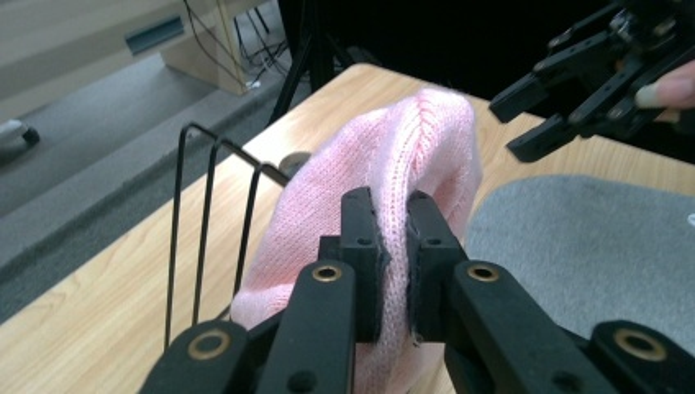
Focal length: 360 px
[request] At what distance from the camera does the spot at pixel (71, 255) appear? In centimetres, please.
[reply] 105.1 cm.
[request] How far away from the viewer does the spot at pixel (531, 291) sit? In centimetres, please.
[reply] 30.8 cm.
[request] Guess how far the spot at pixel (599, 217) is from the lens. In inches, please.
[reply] 14.2 in.
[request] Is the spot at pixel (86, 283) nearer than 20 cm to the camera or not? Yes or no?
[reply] No.
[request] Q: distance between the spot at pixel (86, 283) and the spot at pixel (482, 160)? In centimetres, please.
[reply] 43.5 cm.
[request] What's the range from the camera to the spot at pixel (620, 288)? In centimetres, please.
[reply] 31.1 cm.
